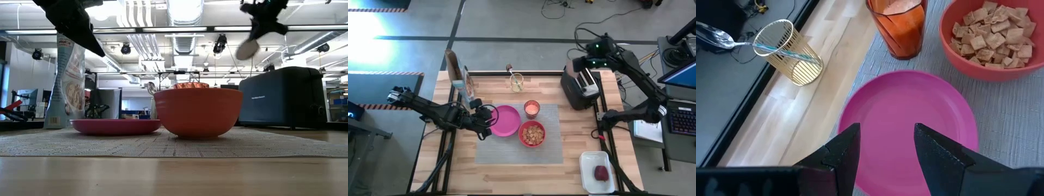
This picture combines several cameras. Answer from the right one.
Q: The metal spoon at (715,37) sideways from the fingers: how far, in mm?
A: That's 248 millimetres to the left.
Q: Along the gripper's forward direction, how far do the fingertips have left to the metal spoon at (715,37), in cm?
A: Still 18.4 centimetres.
